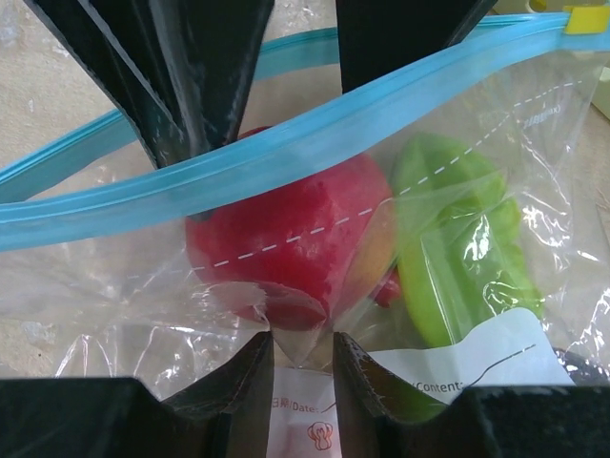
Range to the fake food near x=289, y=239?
The distance from the camera to the fake food near x=289, y=239 is 4.5in.
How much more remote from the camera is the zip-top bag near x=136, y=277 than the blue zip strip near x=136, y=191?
Compared with the blue zip strip near x=136, y=191, the zip-top bag near x=136, y=277 is farther from the lens by 4.1in.
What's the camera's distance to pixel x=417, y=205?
Looking through the camera, pixel x=417, y=205 is about 6.3in away.
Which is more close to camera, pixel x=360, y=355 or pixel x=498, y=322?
Of pixel x=360, y=355 and pixel x=498, y=322, the lower depth value goes to pixel x=360, y=355.
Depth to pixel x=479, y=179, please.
From the lens, pixel x=479, y=179 is about 6.3in away.
